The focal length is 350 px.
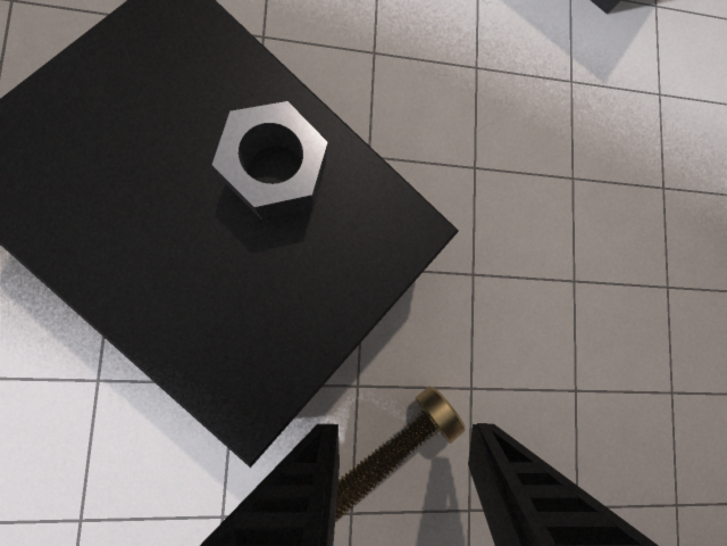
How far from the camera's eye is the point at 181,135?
76 millimetres

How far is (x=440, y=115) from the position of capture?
119mm

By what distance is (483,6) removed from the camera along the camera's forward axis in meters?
0.125

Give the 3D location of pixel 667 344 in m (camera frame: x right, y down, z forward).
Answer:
(0.105, 0.025, 0.122)

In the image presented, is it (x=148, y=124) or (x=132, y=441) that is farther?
(x=132, y=441)

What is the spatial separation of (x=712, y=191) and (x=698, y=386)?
71 mm

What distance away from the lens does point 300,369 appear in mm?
74

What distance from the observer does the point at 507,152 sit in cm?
12.1

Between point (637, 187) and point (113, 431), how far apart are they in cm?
18.5

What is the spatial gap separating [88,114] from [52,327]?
60mm

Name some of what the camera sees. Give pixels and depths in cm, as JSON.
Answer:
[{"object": "nut", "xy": [264, 134], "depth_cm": 7.2}, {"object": "box", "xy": [183, 236], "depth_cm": 7.4}, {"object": "bolt", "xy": [401, 446], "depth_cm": 9.7}]

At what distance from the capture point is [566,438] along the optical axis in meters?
0.114

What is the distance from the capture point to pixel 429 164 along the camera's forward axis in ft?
0.383

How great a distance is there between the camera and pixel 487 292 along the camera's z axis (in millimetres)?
115

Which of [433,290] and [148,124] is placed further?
[433,290]

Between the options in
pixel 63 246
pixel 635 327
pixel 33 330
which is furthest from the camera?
pixel 635 327

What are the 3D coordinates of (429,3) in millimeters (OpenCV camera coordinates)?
(23, -93, 122)

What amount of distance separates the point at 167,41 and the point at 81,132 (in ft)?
0.088
